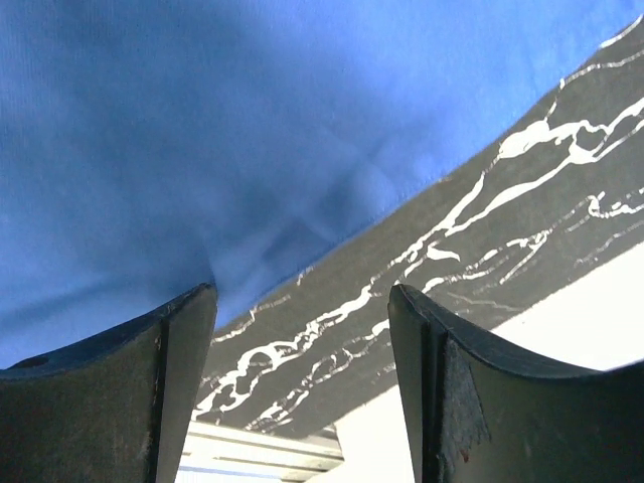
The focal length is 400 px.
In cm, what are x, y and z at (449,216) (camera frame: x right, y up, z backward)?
(5.7, 1.3, -17.9)

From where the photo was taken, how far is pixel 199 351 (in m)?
0.128

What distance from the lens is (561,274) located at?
24.2 cm

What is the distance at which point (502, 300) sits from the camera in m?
0.245

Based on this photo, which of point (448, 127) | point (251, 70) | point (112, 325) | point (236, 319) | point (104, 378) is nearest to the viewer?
point (104, 378)

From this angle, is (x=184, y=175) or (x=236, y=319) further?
(x=236, y=319)

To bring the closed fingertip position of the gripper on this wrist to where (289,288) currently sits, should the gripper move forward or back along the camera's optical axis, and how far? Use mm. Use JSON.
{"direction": "forward", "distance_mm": 36}

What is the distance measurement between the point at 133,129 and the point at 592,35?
13.8cm

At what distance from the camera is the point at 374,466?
0.347m

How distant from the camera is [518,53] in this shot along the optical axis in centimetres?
11.7

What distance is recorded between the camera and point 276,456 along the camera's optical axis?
1.100 feet

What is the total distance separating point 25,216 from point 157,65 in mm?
63

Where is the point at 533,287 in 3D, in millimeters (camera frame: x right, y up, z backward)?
(131, -26, -244)

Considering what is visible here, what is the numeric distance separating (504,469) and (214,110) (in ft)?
0.346

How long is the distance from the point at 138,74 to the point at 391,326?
0.365 feet

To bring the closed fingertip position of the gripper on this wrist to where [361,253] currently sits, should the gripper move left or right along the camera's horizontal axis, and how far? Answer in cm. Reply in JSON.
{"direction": "right", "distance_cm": 2.6}

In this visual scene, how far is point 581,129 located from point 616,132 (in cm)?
2.0

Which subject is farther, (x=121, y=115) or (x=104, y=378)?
(x=121, y=115)

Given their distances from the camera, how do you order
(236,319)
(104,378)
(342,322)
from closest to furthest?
1. (104,378)
2. (236,319)
3. (342,322)

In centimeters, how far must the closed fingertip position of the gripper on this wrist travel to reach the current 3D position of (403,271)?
6.9

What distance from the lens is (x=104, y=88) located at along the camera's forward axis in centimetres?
9.9

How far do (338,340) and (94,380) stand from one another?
172 millimetres

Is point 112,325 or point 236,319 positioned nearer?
point 112,325

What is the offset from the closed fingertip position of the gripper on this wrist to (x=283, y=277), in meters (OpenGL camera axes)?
(-0.008, 0.004, -0.012)

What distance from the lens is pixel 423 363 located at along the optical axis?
0.103m

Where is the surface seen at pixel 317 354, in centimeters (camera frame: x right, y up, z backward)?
(-0.3, -6.5, -23.4)

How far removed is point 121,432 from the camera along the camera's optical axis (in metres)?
0.076
